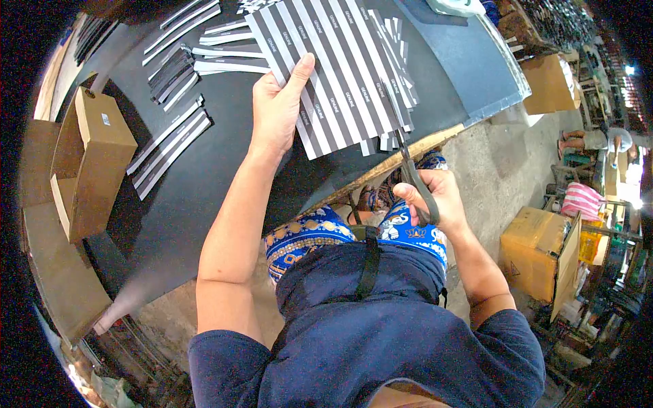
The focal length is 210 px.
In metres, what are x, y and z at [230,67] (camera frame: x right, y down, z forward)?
(-0.172, -0.214, 0.248)

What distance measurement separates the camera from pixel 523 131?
1.214 m

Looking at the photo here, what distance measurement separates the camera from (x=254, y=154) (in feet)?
0.689

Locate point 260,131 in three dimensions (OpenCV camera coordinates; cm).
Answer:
(-8.3, -7.5, 20.4)

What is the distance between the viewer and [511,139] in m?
1.231

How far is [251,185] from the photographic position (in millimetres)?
218

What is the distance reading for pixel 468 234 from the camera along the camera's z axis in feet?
0.800

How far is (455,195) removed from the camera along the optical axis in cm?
23.6

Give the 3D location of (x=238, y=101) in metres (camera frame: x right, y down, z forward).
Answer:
(-0.149, -0.150, 0.261)

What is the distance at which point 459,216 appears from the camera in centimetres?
23.7

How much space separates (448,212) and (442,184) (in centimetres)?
3.6

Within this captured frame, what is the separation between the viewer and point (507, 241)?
124.8cm

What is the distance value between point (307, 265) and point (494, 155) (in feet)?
5.131

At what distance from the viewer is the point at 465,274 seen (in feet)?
0.909
